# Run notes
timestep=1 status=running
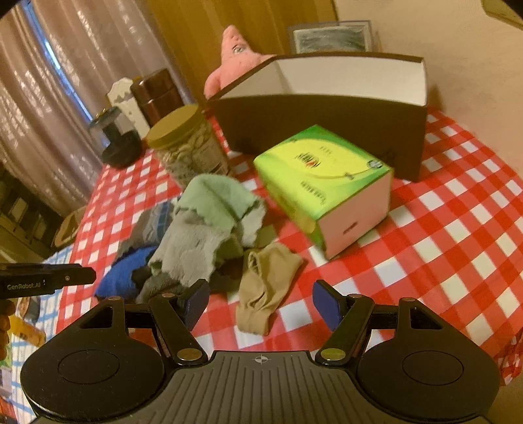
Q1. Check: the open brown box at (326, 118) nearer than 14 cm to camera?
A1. no

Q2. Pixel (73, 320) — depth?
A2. 30.8 cm

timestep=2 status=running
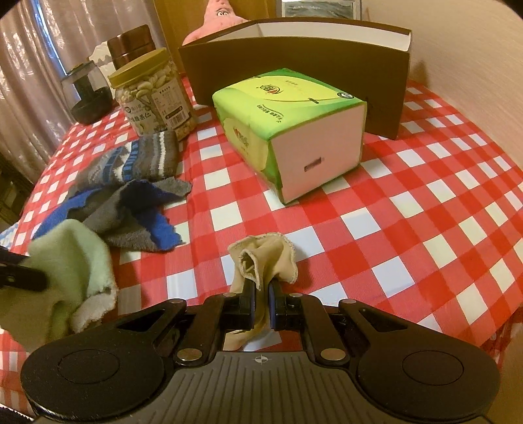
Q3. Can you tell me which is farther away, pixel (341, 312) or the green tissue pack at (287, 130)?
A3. the green tissue pack at (287, 130)

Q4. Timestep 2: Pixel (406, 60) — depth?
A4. 17.3 cm

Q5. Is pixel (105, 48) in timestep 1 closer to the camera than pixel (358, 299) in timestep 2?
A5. no

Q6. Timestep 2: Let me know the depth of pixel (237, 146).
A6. 25.9 cm

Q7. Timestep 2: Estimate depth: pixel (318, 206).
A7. 22.0 cm

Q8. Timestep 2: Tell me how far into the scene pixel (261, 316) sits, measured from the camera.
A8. 13.5 cm

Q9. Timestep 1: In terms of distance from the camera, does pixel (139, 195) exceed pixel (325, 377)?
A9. yes

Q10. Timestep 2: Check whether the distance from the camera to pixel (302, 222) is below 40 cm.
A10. yes

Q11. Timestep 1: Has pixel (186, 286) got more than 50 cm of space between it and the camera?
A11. no

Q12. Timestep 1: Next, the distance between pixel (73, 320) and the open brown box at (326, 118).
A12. 51.4 cm

